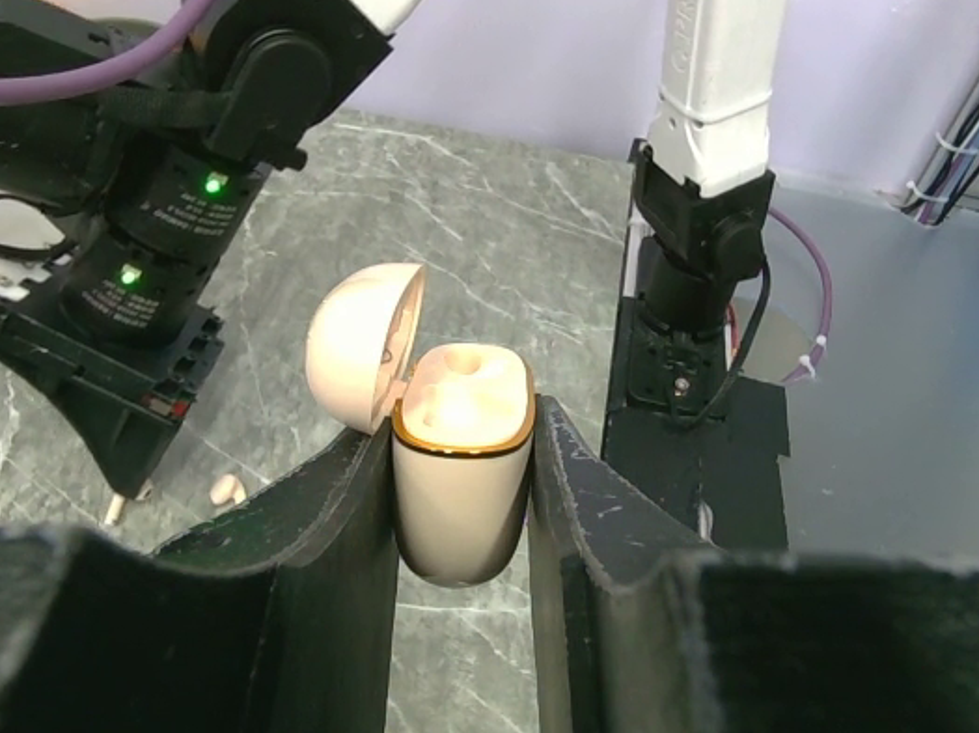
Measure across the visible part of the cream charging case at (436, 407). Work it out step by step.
Physical size: about 5.1 cm
Opposite edges: (360, 270), (514, 548)
Apparent size = sqrt((514 - 360)^2 + (548 - 270)^2) = 318 px
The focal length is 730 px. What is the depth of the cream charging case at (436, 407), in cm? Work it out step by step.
Depth = focal length * physical size / apparent size = 730 * 5.1 / 318 = 11.7 cm
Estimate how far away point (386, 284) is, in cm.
11.5
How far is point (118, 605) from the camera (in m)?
0.04
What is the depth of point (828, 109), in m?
0.73
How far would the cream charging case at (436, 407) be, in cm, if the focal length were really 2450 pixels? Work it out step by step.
Depth = focal length * physical size / apparent size = 2450 * 5.1 / 318 = 39.3 cm
